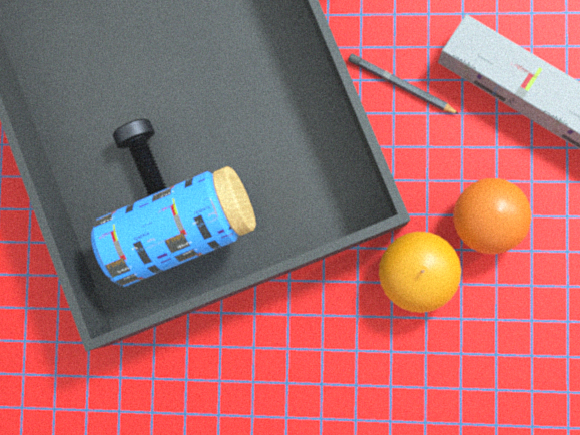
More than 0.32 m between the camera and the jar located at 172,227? yes
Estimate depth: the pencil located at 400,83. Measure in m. 0.821
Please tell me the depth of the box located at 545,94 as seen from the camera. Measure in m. 0.774
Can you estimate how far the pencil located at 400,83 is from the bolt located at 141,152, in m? 0.248
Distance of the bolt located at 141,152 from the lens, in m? 0.813
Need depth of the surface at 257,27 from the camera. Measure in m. 0.840
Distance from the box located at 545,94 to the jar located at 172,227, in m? 0.343
